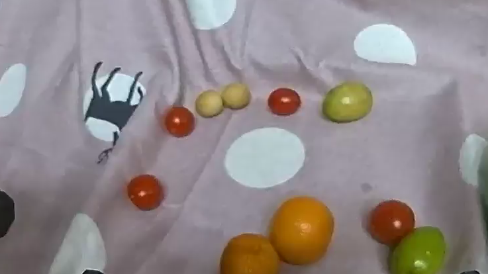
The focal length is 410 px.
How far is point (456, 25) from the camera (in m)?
0.400
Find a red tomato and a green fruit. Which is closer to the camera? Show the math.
Red tomato: at (391, 218), depth ≈ 26.9 cm
Green fruit: at (417, 257), depth ≈ 23.9 cm
Compare the depths: 23.9 < 26.9
Closer to the camera: green fruit
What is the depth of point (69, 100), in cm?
38.4
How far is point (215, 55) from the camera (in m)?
0.405
